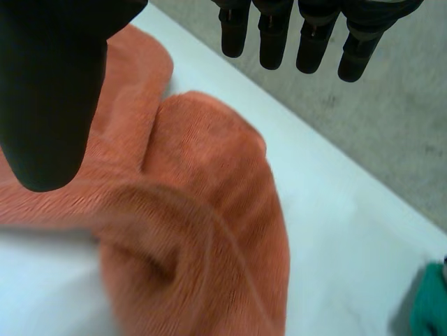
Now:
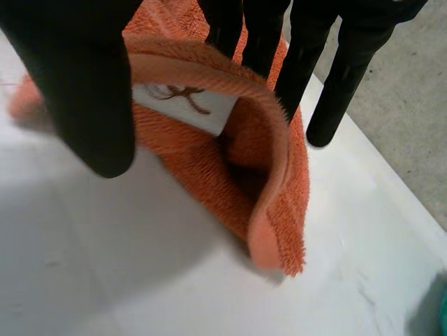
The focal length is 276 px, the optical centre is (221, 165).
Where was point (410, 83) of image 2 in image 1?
[368, 104]
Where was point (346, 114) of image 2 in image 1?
[323, 137]
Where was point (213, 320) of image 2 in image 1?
out of view
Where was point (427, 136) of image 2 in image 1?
[394, 145]
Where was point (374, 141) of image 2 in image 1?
[352, 155]
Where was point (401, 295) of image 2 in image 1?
[383, 301]
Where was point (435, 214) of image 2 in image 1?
[418, 208]
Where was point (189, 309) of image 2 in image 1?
out of view
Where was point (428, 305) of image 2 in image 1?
[409, 302]
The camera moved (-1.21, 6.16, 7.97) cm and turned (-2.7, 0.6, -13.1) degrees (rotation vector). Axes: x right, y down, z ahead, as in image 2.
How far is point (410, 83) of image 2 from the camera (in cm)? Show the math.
Match in image 1: (368, 104)
Lens distortion: small
Corrected for the turn = (368, 104) rotated by (2.7, -0.6, 13.1) degrees = (377, 126)
Shift in y = 126 - 83 = 43 px
Pixels from centre = 126 - 165 = -39 px
Depth = (focal length * move down - pixels from centre * move ahead) / shift = (276 * 6.16 - (-39) * 7.97) / 43 = (1700.16 - (-310.83)) / 43 = 2010.99 / 43 = 46.8 cm
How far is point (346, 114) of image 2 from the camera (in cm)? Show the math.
Match in image 1: (323, 137)
Lens distortion: small
Corrected for the turn = (323, 137) rotated by (2.7, -0.6, 13.1) degrees = (325, 148)
Shift in y = 148 - 114 = 34 px
Pixels from centre = 148 - 165 = -17 px
Depth = (focal length * move down - pixels from centre * move ahead) / shift = (276 * 6.16 - (-17) * 7.97) / 34 = (1700.16 - (-135.49)) / 34 = 1835.65 / 34 = 54.0 cm
